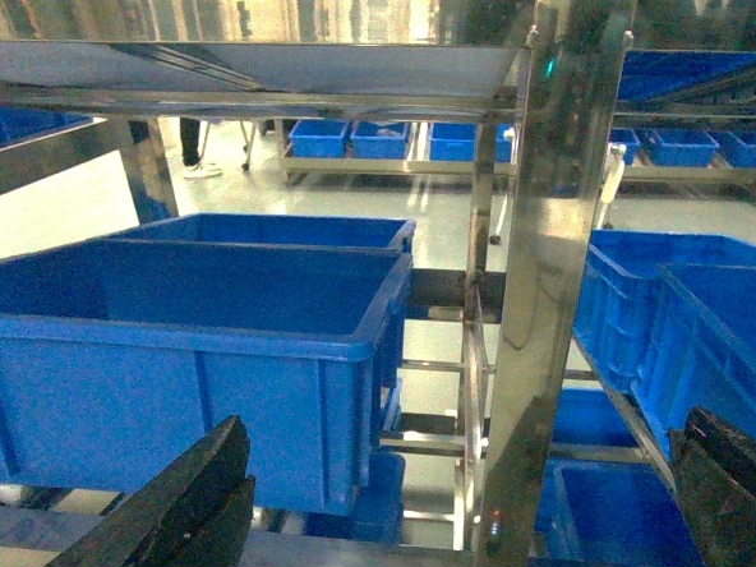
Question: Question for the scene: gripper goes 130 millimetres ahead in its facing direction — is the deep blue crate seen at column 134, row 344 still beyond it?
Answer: yep

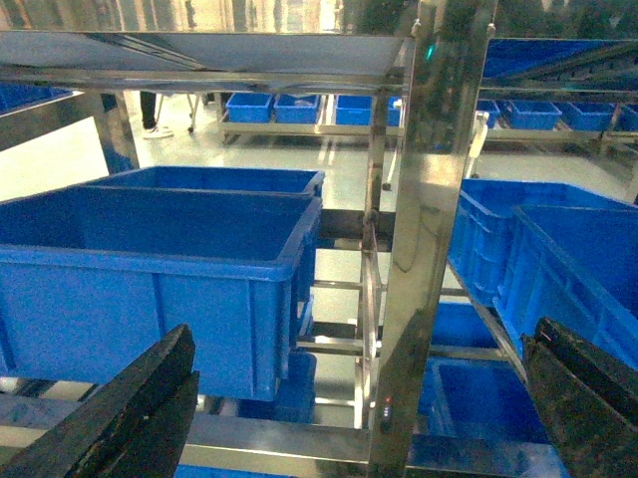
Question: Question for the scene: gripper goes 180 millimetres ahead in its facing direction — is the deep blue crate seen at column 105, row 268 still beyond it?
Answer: yep

